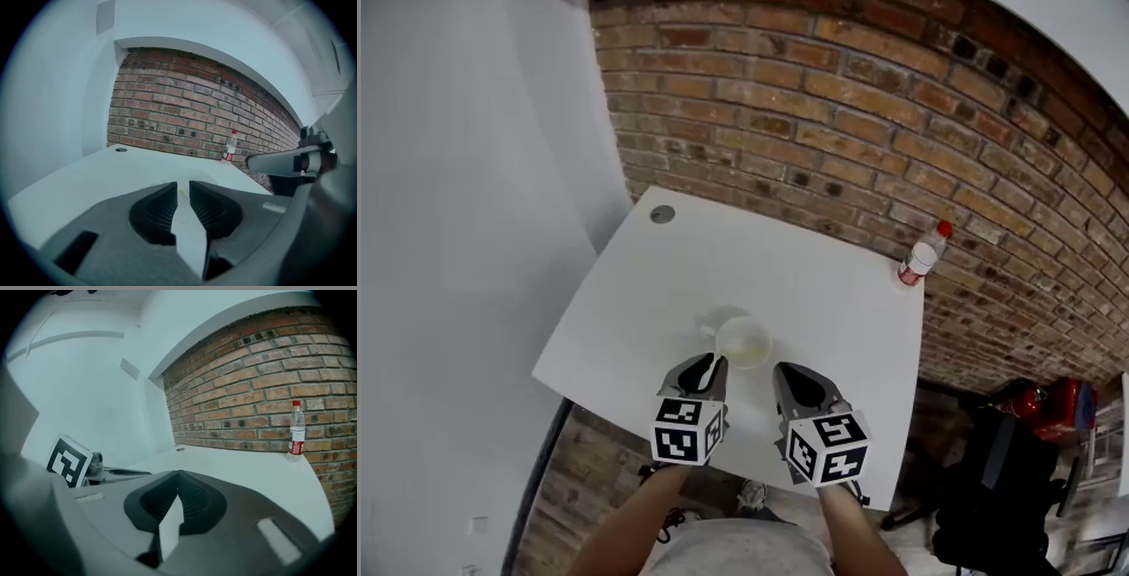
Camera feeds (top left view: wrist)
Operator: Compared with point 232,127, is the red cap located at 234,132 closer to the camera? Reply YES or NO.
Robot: YES
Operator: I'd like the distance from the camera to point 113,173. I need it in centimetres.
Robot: 22.8cm
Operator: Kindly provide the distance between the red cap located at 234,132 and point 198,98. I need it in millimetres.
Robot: 307mm
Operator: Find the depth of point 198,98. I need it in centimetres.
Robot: 48.7cm
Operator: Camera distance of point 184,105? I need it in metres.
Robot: 0.488m
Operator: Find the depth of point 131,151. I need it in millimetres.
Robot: 434mm
